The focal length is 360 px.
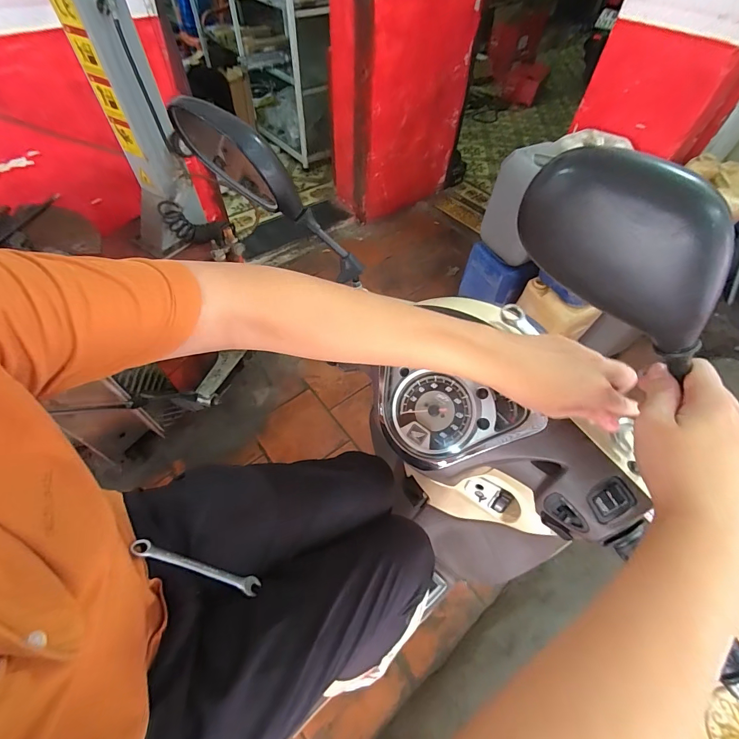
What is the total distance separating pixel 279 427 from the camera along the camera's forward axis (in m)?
1.57

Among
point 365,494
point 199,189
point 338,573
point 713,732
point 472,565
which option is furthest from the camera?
point 199,189

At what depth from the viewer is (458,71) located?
6.438 feet

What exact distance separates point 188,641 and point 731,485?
0.48 metres

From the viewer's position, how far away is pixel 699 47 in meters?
1.19

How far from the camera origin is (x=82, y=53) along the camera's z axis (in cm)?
95.5

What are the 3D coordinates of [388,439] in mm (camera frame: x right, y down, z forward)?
(23, 81, 433)

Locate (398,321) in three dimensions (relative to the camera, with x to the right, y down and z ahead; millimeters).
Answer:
(24, -40, 299)

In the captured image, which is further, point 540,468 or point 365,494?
point 365,494

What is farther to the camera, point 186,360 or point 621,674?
point 186,360

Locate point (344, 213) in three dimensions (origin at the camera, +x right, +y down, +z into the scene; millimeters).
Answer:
(-156, -1007, 2305)

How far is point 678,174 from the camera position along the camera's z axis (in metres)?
0.21

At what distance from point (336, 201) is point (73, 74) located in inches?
53.23

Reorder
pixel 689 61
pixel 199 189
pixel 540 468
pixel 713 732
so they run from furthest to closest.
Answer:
pixel 199 189 → pixel 689 61 → pixel 713 732 → pixel 540 468

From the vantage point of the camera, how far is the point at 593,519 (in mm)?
342

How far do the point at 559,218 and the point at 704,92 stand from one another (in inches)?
65.90

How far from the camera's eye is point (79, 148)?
51.20 inches

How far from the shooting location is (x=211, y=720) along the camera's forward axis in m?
0.34

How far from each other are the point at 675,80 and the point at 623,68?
192 mm

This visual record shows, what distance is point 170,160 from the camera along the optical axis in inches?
44.26

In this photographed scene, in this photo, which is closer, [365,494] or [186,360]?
[365,494]

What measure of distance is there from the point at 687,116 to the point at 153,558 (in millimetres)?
2009

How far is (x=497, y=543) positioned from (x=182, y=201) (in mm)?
1338
